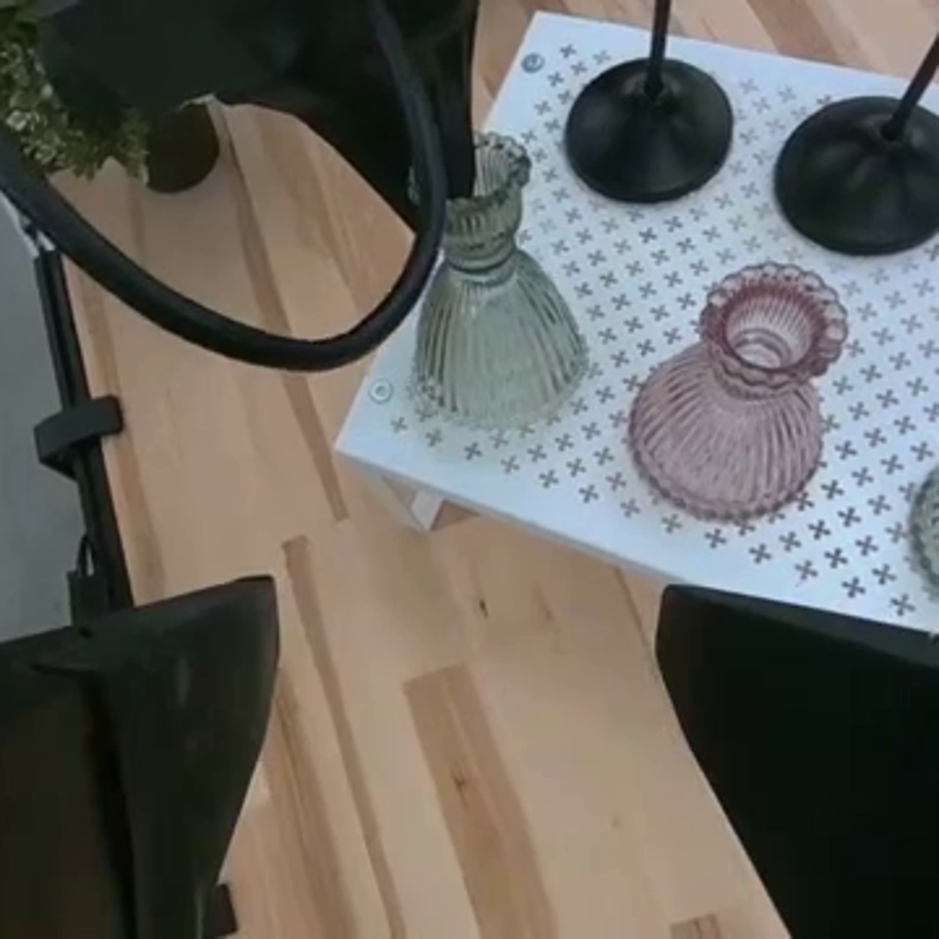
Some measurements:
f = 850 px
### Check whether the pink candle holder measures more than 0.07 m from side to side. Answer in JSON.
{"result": false}

